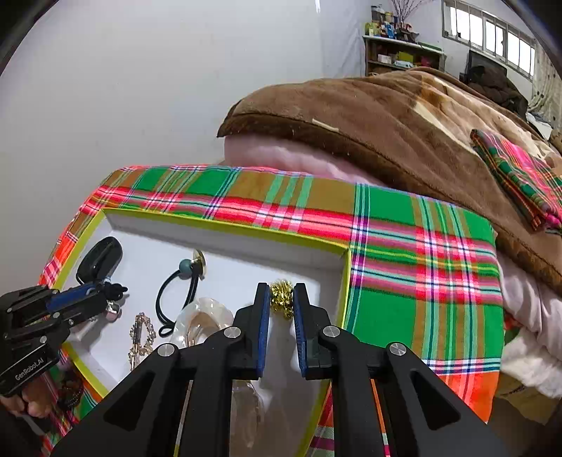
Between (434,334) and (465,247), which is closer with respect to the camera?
(434,334)

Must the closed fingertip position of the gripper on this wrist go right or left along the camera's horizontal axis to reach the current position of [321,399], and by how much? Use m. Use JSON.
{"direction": "right", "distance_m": 0.018}

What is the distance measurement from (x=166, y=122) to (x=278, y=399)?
959mm

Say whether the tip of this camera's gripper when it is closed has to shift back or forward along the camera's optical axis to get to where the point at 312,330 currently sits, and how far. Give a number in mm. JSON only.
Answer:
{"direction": "back", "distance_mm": 49}

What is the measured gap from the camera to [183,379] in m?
0.060

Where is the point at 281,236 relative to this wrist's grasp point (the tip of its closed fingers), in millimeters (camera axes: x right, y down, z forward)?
(0, -36, 7)

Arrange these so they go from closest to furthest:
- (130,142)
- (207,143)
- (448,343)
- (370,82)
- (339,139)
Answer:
(448,343), (339,139), (370,82), (130,142), (207,143)

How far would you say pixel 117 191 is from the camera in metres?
0.271

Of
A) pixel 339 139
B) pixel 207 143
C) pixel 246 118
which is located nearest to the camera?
pixel 339 139

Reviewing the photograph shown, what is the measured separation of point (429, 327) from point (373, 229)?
91mm

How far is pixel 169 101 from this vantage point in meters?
0.670

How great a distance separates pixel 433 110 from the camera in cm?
33.8

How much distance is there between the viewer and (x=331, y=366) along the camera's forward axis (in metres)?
0.064

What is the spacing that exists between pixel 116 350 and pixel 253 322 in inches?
5.72

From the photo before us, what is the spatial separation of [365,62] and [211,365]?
2.259 meters

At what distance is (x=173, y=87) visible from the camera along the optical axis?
642 mm

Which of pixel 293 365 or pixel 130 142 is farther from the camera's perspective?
pixel 130 142

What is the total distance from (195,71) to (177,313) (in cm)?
95.5

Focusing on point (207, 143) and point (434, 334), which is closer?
point (434, 334)

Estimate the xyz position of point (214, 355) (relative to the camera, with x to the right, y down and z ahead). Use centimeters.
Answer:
(-2.3, 4.1, 6.4)

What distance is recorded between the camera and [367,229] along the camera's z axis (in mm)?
167

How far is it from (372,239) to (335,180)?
0.248 feet

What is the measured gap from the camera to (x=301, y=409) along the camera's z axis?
9.5cm

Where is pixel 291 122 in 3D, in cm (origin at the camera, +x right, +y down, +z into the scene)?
(1.6, -15.6, 27.0)

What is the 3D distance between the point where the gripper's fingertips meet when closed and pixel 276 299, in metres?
0.012

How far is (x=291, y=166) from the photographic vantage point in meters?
0.270

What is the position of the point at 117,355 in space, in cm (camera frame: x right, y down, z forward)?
(-13.5, 10.0, 12.0)
